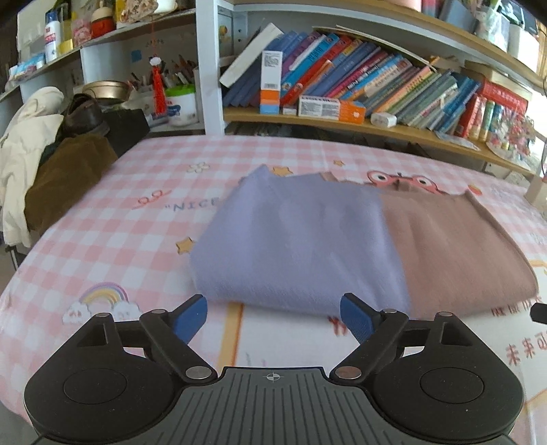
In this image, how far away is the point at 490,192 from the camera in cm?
39.9

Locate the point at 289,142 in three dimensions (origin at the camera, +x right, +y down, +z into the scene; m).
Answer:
(0.030, -0.187, 0.488)

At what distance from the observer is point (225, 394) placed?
0.051m

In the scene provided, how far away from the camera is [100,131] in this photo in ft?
1.345

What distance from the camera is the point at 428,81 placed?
44.2 centimetres

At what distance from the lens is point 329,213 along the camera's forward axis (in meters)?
0.281

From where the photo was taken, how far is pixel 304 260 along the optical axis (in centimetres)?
22.1

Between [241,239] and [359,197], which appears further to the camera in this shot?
[359,197]

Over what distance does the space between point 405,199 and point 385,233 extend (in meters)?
0.092

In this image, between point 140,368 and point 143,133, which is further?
point 143,133

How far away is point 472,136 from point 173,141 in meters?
0.805

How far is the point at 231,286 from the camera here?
19.8cm

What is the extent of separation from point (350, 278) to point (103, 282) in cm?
24.8

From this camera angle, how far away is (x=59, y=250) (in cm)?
25.4

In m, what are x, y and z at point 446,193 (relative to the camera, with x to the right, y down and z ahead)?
(0.306, -0.075, 0.376)

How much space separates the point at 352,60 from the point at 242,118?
0.931ft

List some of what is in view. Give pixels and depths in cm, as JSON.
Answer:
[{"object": "folded garment", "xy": [308, 240], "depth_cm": 24.3}, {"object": "checked desk", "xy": [120, 240], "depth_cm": 27.3}]
